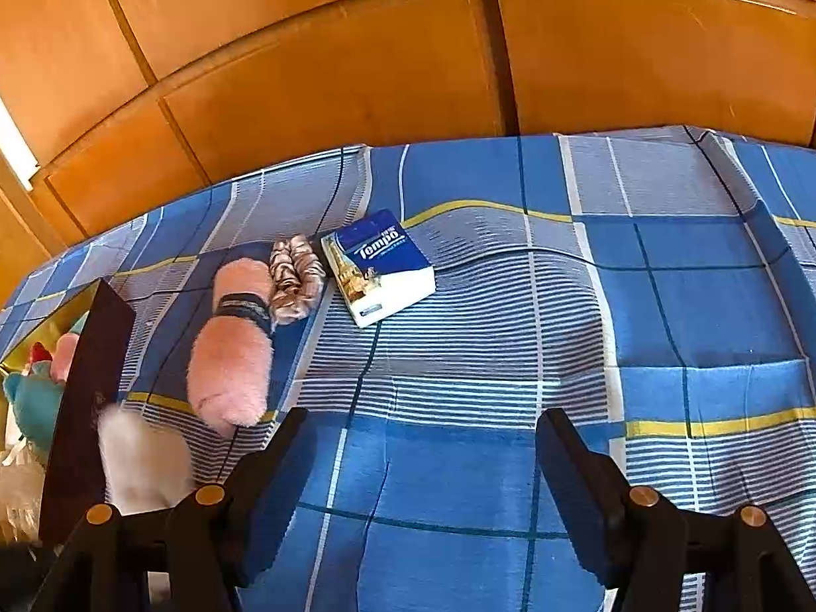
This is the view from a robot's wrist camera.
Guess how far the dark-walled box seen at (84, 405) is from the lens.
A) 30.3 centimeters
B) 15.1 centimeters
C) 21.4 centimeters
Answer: C) 21.4 centimeters
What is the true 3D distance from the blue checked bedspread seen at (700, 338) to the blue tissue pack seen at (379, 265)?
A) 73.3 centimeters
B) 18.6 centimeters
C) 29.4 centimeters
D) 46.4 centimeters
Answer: B) 18.6 centimeters
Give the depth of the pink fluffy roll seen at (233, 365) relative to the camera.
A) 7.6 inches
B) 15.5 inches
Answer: A) 7.6 inches
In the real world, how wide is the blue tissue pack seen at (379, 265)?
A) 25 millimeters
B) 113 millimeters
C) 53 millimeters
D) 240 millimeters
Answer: C) 53 millimeters
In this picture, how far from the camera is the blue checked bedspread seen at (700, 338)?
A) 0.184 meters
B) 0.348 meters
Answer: A) 0.184 meters
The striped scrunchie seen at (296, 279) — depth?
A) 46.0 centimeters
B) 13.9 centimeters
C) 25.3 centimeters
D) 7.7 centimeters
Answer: C) 25.3 centimeters
